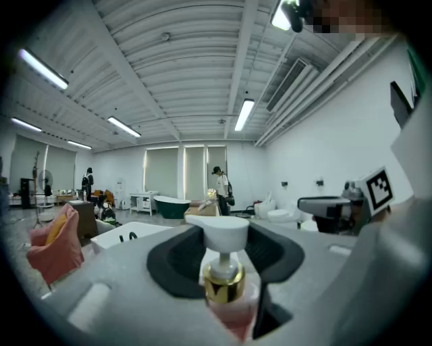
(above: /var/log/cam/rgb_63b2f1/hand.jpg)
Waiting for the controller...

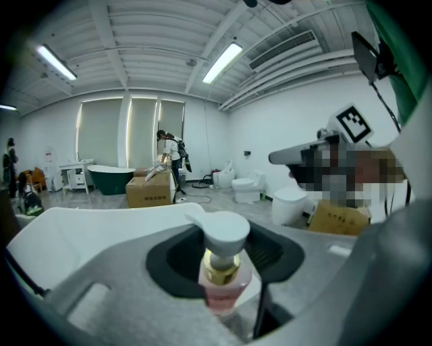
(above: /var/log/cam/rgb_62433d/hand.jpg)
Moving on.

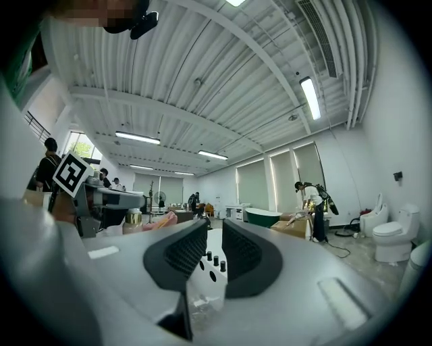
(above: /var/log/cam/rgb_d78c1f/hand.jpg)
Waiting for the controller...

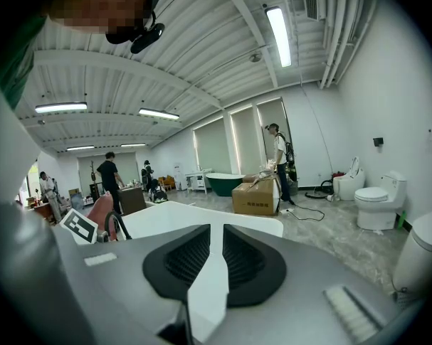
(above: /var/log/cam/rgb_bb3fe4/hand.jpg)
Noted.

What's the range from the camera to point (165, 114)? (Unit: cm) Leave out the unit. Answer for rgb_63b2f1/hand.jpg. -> 230
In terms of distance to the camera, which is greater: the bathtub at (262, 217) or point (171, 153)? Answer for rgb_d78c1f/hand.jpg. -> point (171, 153)
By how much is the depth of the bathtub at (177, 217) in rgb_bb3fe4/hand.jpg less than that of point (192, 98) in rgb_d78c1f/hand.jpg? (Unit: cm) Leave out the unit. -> 40
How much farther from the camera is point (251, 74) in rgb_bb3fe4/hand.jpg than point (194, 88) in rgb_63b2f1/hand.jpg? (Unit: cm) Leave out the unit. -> 26
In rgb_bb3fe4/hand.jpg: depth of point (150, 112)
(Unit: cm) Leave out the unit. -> 218
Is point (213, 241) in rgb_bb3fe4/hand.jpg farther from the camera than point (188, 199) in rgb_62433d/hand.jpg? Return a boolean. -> false
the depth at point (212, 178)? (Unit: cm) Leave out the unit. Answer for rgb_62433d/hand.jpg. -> 299
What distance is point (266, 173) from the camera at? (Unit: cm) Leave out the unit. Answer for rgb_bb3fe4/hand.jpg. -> 166
